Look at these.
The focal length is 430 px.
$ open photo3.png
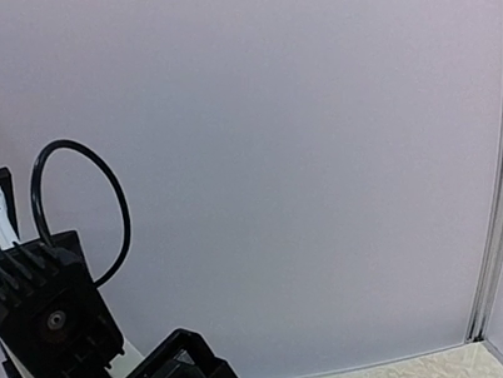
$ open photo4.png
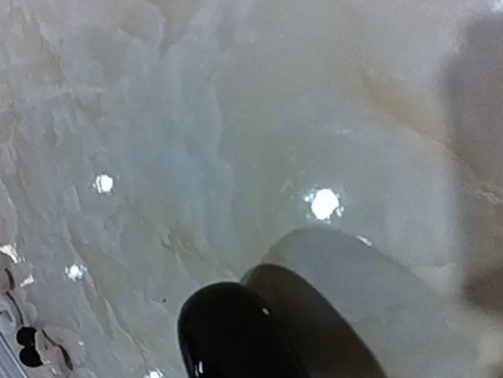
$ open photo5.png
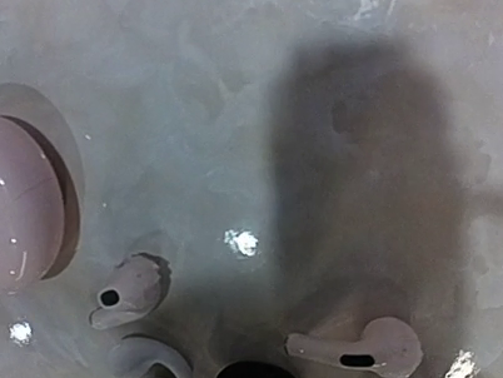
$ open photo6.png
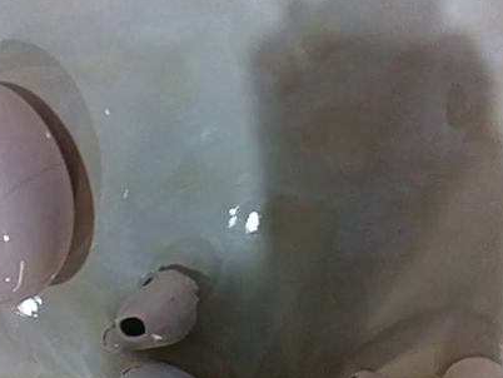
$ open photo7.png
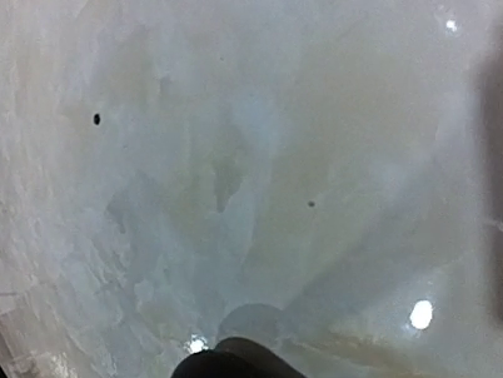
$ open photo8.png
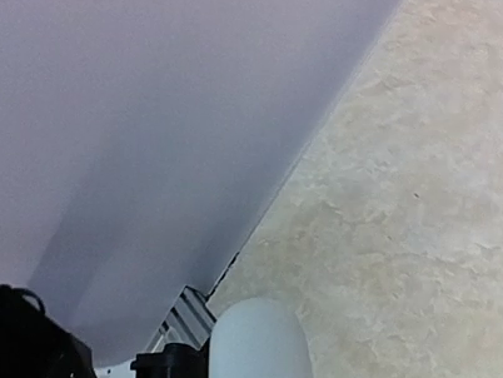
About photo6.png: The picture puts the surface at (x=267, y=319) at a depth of 8.2 cm.
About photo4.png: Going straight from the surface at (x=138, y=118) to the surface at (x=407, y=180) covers 7.7 cm.
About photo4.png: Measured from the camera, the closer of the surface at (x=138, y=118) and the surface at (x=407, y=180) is the surface at (x=407, y=180).
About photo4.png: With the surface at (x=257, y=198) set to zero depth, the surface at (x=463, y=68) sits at -3.5 cm.
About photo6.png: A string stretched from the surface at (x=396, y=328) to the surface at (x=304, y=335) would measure 1.8 cm.
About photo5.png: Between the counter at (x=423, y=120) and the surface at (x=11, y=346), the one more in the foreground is the counter at (x=423, y=120).
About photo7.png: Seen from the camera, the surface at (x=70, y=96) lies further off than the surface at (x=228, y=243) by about 4.1 cm.
